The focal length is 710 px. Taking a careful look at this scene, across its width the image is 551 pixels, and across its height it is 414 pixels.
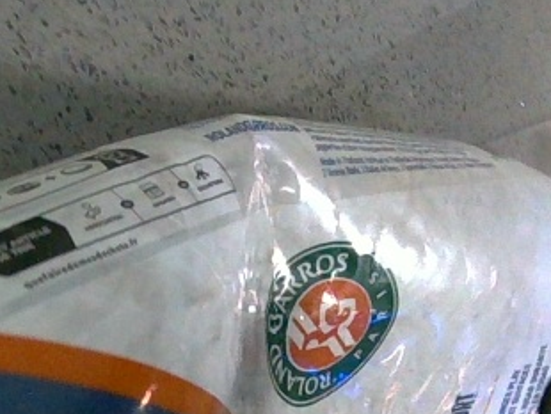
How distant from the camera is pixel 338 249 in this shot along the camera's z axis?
12.0 centimetres

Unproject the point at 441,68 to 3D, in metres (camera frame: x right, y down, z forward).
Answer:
(0.073, -0.061, 0.327)

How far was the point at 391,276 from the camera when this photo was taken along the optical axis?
5.10 inches

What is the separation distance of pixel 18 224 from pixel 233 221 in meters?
0.03

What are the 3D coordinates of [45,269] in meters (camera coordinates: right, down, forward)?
(-0.024, 0.006, 0.072)

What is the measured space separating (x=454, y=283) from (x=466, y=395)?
0.088 feet

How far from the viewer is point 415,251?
0.14 meters

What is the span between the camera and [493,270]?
0.16m

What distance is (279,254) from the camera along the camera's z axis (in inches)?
4.32

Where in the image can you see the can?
(176,358)

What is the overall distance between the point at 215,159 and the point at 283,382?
36 millimetres

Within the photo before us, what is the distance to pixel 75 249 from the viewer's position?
0.08 metres

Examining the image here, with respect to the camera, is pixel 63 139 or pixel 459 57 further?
pixel 459 57

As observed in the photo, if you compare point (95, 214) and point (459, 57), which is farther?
point (459, 57)

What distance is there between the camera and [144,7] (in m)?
0.19

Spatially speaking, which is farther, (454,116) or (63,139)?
(454,116)

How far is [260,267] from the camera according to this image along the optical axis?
0.10m
